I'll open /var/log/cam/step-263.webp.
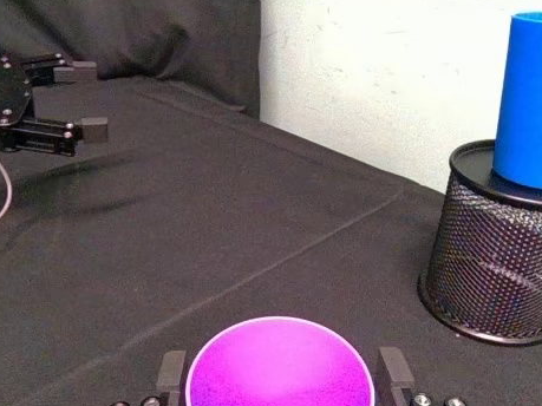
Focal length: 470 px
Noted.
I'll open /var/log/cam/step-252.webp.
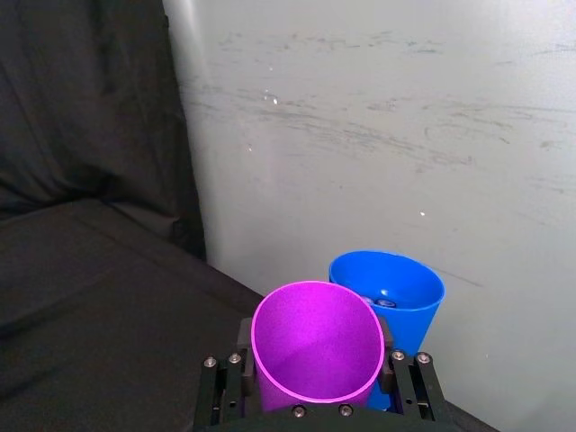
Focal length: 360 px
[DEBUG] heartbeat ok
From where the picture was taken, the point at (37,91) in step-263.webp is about 73 centimeters away.
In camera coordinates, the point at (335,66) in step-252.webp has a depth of 57 centimeters.
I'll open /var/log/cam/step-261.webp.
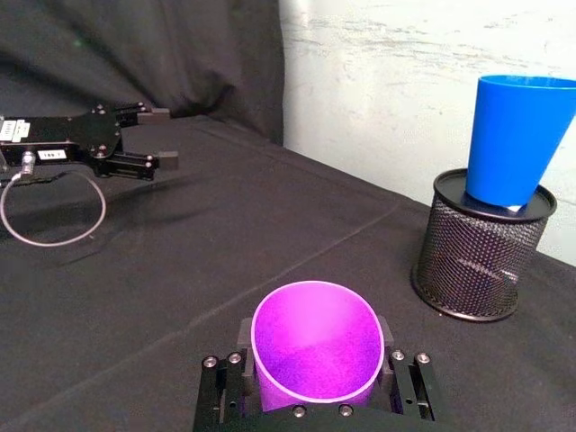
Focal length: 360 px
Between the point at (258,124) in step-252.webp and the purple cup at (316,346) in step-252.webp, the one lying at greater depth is the point at (258,124) in step-252.webp.
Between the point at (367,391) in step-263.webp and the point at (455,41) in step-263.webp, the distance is 64 centimeters.
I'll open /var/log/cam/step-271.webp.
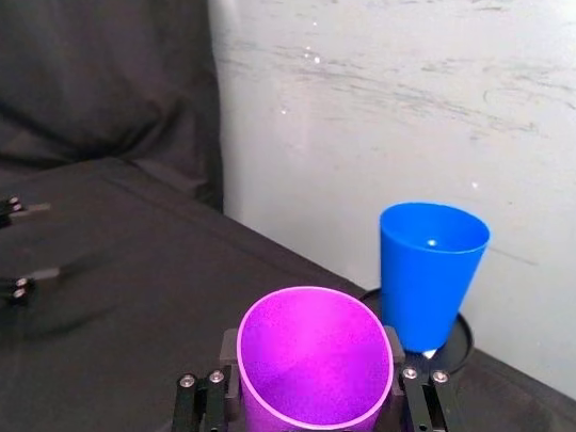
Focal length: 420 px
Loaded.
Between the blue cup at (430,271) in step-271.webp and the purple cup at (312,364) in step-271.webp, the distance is 9 centimeters.
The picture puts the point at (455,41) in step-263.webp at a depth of 67 centimeters.
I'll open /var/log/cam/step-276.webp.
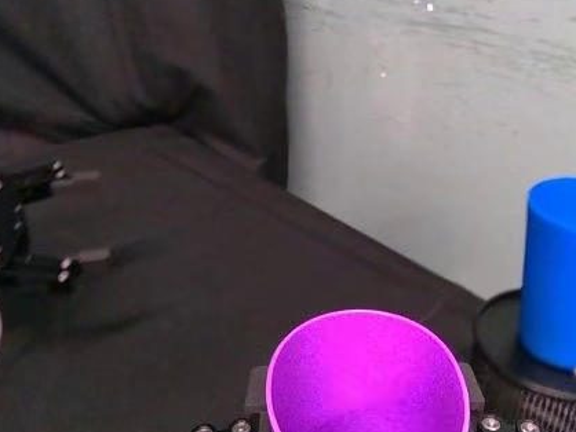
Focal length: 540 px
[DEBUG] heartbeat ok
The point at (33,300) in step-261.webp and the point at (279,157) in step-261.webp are 40 centimeters apart.
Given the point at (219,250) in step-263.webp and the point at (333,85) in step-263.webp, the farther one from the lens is the point at (333,85) in step-263.webp.
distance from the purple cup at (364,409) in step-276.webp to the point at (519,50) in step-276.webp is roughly 60 centimeters
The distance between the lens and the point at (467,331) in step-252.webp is 58 centimeters.
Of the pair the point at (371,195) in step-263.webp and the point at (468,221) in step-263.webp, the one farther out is the point at (371,195) in step-263.webp.
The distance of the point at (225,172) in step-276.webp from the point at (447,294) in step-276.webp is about 34 centimeters.
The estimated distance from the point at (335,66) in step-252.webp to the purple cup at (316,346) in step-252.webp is 50 centimeters.
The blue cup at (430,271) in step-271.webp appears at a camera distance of 23 centimeters.
